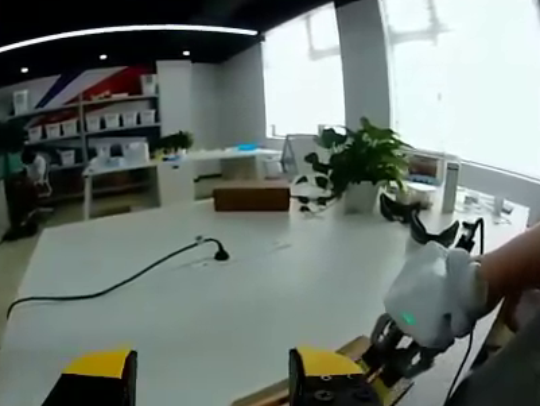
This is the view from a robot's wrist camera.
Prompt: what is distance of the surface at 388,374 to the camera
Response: Maybe 25.1 cm.

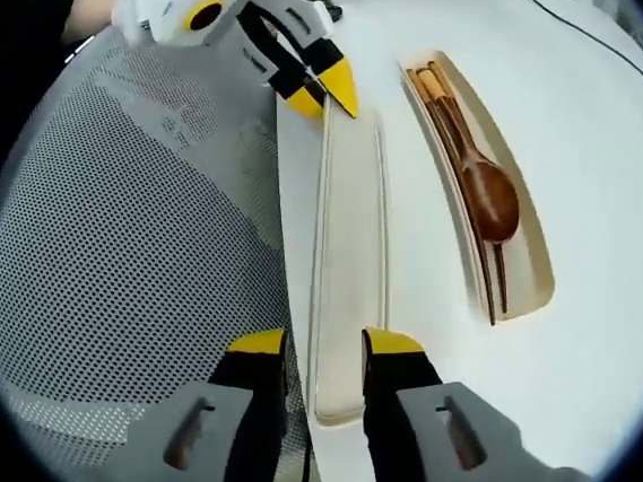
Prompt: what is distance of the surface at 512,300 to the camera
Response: Maybe 11.2 cm.

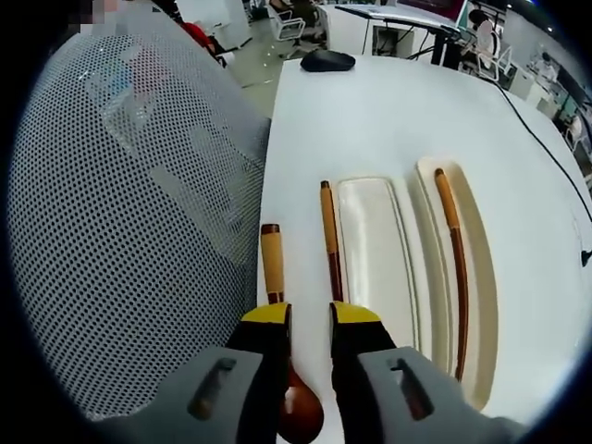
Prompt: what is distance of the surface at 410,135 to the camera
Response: Maybe 18.9 cm.

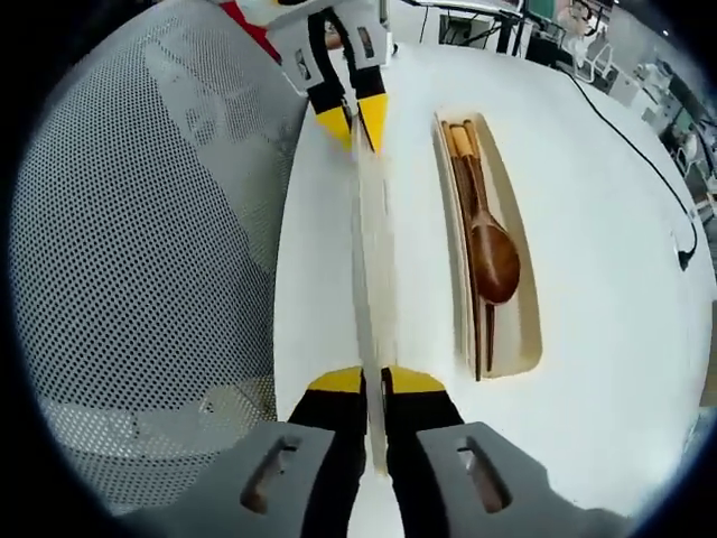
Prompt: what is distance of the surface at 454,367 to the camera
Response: Maybe 13.9 cm.

